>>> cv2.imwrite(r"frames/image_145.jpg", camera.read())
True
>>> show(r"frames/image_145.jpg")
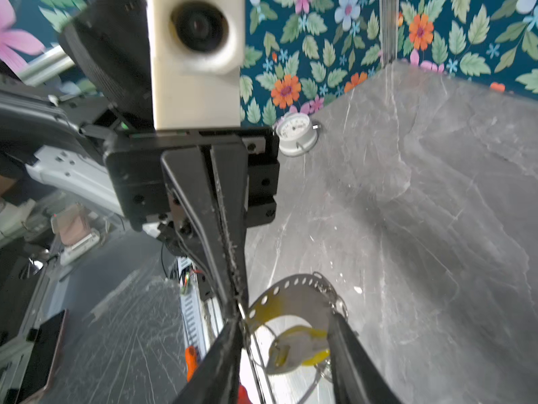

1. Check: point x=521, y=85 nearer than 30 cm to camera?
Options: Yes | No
No
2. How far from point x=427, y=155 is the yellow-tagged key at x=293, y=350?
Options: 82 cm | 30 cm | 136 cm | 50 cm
50 cm
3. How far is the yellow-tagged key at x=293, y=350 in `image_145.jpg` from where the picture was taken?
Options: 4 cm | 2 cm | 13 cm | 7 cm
13 cm
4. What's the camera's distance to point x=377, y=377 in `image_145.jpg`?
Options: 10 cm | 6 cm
6 cm
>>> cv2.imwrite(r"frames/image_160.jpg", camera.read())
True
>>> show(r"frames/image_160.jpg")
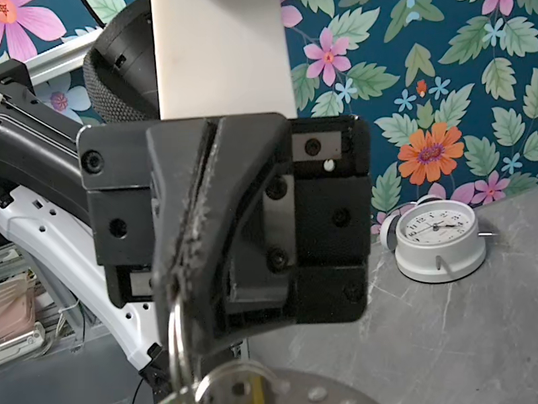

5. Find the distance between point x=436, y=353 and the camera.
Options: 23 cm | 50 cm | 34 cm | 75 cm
50 cm
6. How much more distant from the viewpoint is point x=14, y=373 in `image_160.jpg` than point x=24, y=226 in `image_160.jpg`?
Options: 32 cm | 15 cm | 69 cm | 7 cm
32 cm
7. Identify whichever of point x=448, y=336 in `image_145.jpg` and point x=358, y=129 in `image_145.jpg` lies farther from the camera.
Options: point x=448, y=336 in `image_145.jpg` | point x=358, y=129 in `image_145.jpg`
point x=358, y=129 in `image_145.jpg`
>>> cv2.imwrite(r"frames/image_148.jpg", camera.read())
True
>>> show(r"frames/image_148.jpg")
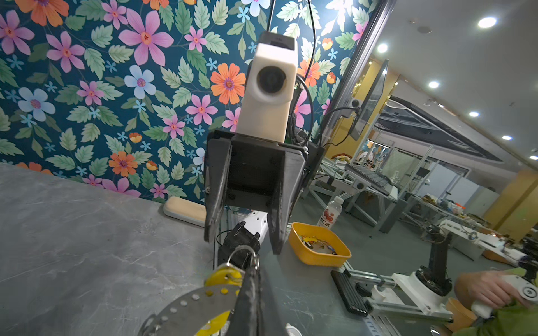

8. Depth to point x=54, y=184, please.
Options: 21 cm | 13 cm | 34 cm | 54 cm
54 cm
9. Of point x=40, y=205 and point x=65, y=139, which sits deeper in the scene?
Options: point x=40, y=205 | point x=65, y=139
point x=65, y=139
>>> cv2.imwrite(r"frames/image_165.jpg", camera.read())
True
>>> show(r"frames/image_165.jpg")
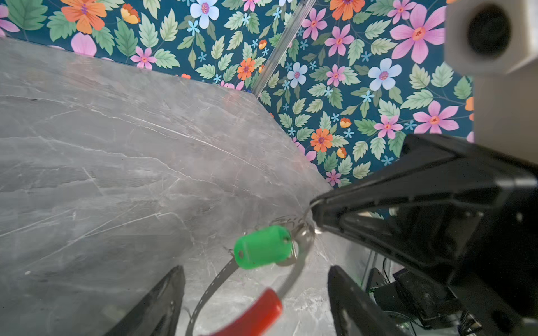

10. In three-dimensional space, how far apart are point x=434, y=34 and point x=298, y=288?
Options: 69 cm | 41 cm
69 cm
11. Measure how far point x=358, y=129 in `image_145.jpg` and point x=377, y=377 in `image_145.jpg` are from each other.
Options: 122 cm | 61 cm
61 cm
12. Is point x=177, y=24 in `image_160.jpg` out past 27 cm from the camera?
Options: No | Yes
No
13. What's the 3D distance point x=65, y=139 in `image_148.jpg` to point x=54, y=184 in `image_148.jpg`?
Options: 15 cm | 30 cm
15 cm
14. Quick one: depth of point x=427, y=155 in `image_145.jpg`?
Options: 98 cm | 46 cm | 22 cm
46 cm
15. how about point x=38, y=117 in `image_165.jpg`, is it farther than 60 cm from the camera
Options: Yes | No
No
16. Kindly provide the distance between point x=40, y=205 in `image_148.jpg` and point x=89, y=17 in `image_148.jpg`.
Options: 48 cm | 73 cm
48 cm
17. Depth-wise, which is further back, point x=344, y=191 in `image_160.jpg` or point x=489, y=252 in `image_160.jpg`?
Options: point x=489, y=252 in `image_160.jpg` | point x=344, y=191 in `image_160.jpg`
point x=489, y=252 in `image_160.jpg`
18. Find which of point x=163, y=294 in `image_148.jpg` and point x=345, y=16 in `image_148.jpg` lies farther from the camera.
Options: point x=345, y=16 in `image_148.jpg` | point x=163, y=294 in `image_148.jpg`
point x=345, y=16 in `image_148.jpg`
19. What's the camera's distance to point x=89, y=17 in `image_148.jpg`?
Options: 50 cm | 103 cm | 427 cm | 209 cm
50 cm
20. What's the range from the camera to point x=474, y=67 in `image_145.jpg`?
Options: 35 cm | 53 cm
53 cm
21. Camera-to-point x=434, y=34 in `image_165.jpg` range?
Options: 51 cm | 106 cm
51 cm
